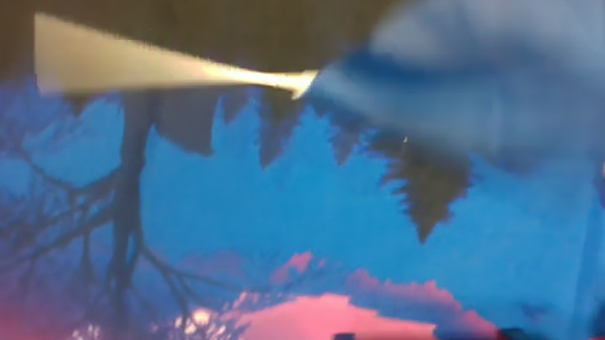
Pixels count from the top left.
Relative to the camera, the surface at (24, 12) sits at a depth of 36.0 centimeters.
A string stretched from the surface at (439, 128) to the surface at (477, 189) would measure 3.6 centimeters.
The flag at (483, 66) appears at a camera distance of 32.2 centimeters.
Along the camera's viewing axis, the surface at (439, 128) is 32.2 centimeters out.
The vector from the flag at (483, 66) to the printed tablecloth at (140, 251) has a length of 20.0 centimeters.
The distance from the camera to the printed tablecloth at (140, 251) is 33.9 centimeters.
